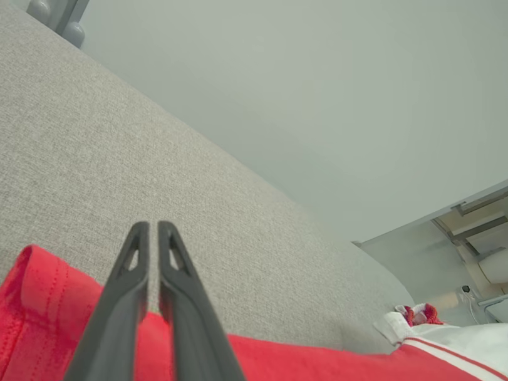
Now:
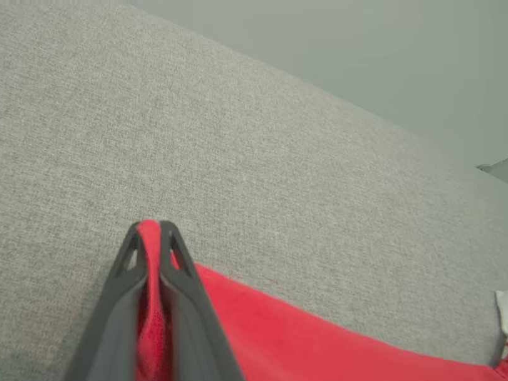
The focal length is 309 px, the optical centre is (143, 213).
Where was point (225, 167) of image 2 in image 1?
[141, 183]
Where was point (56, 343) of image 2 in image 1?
out of view
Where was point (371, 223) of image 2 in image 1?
[242, 244]
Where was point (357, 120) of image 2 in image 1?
[245, 176]
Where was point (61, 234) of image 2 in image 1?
[9, 198]
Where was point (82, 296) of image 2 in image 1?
[19, 244]
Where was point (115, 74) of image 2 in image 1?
[69, 101]
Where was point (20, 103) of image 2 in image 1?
out of view
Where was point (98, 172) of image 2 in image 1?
[44, 163]
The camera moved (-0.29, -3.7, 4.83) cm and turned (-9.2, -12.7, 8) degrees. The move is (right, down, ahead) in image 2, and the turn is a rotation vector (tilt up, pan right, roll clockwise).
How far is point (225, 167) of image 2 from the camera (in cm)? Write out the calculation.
In image 1: (141, 183)
Lens distortion: small
Without the rotation = (141, 183) rotated by (9.2, 12.7, -8) degrees = (203, 126)
Parallax in y = 126 - 167 = -41 px
Pixels from centre = 126 - 213 = -87 px
Depth = (focal length × move down - pixels from centre × move ahead) / parallax = (309 × (-3.7) - (-87) × 4.83) / (-41) = (-1143.3 - (-420.21)) / (-41) = -723.09 / (-41) = 17.6 cm
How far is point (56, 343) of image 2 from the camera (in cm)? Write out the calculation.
In image 1: out of view, so can't triangulate
Depth by eye ≈ 11.1 cm
